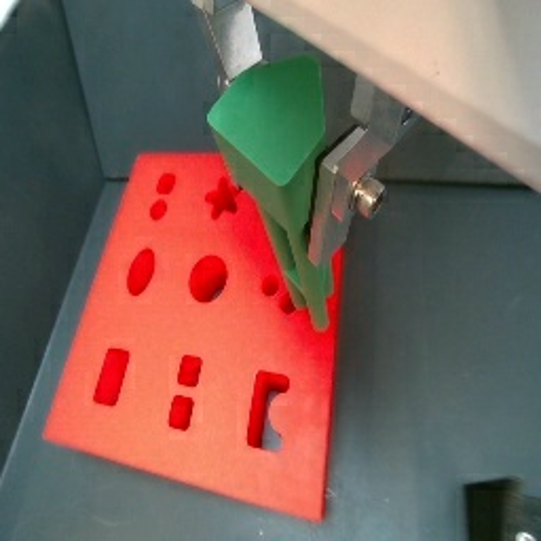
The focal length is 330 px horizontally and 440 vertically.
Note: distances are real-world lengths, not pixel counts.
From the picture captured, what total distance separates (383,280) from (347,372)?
76 millimetres

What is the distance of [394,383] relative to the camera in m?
0.278

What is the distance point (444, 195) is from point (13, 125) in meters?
0.446

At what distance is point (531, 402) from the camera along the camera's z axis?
0.252 m

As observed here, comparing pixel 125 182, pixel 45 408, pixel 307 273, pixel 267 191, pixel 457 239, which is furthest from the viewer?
pixel 125 182

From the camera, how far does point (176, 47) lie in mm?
363

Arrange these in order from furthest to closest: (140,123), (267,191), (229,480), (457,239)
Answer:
(140,123) → (457,239) → (229,480) → (267,191)

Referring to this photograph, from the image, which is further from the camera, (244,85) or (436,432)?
(436,432)

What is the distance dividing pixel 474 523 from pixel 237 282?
21.4 cm

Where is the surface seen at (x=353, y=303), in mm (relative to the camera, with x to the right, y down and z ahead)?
(84, 21, 309)

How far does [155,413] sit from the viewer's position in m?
0.259

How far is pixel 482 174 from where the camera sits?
1.034 feet

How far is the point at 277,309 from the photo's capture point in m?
0.269

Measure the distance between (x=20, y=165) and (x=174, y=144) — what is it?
0.530 ft

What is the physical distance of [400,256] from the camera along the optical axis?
12.47 inches

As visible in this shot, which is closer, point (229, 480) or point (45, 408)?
point (229, 480)

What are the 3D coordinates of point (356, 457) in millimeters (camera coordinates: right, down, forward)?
(74, 111, 264)

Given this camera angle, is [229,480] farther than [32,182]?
No

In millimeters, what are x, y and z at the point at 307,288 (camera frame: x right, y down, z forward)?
(22, 6, 172)

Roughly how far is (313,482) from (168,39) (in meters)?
0.360

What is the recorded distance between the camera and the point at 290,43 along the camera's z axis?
331mm

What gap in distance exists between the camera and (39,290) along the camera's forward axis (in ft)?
1.177

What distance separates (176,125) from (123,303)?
0.176m
